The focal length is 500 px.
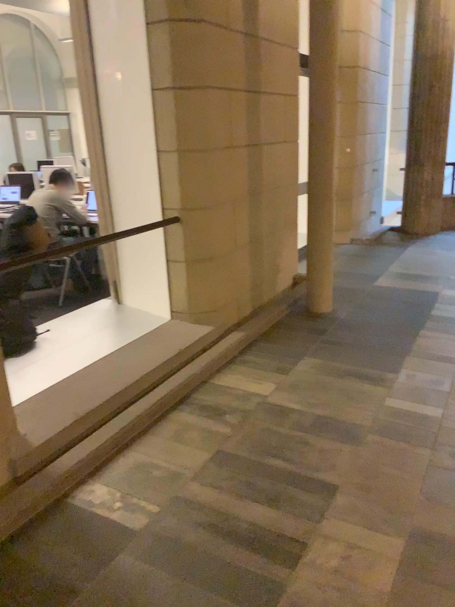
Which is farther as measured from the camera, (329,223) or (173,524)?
(329,223)

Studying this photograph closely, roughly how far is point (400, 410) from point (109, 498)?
1566mm

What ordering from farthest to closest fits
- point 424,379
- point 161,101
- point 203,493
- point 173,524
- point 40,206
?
point 40,206
point 161,101
point 424,379
point 203,493
point 173,524

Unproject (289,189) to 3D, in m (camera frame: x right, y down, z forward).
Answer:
(0.57, -0.97, 4.55)

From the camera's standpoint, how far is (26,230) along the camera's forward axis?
4461 mm

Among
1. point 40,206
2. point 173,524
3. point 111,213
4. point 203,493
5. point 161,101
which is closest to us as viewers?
point 173,524

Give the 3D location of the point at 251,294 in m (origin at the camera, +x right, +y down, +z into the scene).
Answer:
(0.21, -0.02, 4.28)

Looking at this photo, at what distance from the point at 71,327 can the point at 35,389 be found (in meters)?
1.00

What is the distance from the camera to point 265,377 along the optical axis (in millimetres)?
3156

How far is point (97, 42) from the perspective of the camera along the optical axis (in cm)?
367

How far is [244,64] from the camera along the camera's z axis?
12.3 ft

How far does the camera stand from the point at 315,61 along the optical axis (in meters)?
3.76

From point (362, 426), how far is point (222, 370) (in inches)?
40.1

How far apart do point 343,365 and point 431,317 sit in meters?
1.16

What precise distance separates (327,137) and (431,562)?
3.08 meters

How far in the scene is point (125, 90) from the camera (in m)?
3.64

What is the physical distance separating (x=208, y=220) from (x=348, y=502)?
2.23 meters

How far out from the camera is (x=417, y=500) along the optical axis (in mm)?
2039

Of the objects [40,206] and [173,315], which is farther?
[40,206]

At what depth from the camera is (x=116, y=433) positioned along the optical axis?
2471 mm

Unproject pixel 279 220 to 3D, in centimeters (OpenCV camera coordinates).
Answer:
(48, -68, 450)

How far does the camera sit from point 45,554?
1.85 m

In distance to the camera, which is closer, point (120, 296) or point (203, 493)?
point (203, 493)
